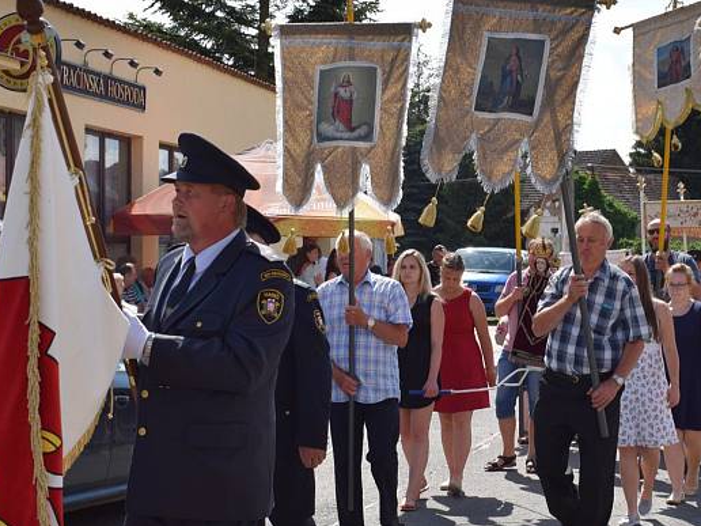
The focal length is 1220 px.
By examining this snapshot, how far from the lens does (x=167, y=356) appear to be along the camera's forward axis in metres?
3.71

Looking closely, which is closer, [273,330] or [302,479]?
[273,330]

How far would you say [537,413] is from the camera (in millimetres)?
6919

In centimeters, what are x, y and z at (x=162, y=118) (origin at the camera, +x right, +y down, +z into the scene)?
(-316, -242, 2060)

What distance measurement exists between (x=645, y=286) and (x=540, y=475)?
1.59 meters

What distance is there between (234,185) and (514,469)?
698 cm

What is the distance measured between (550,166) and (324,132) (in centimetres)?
154

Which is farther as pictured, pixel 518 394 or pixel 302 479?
pixel 518 394

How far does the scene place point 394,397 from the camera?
7.60m

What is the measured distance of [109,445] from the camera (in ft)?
24.6

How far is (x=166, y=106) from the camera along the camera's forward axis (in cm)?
2079

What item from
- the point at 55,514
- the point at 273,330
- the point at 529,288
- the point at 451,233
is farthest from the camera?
the point at 451,233

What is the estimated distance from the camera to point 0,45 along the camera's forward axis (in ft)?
50.7

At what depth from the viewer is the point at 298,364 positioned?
5.75 metres

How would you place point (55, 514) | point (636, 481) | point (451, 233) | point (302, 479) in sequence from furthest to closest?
point (451, 233) > point (636, 481) > point (302, 479) > point (55, 514)

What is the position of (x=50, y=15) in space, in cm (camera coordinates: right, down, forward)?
(-416, -344, 1712)

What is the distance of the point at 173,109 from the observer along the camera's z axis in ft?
69.0

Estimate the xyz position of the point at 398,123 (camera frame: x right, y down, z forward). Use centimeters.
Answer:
(31, -89, 773)

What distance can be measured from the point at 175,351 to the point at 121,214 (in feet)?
46.7

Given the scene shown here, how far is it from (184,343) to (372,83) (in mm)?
4172

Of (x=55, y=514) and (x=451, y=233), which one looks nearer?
(x=55, y=514)

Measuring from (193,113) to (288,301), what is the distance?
18224 mm

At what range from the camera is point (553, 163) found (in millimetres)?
6982
